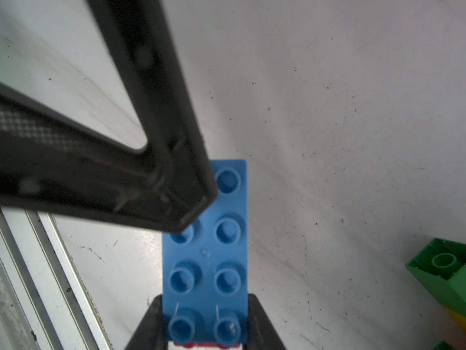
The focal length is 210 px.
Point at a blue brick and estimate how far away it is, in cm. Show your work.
Pixel: (204, 253)
Edges: (162, 253), (247, 253)
Apparent span = 247 - 162 = 85 px
Real span ≈ 3.0 cm
Depth = focal length · real span / apparent span = 210 · 3.0 / 85 = 7.4 cm
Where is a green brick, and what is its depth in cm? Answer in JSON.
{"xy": [444, 260], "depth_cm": 15.2}
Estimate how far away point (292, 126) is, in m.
0.17
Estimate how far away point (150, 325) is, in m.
0.07
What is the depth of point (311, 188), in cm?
17.2
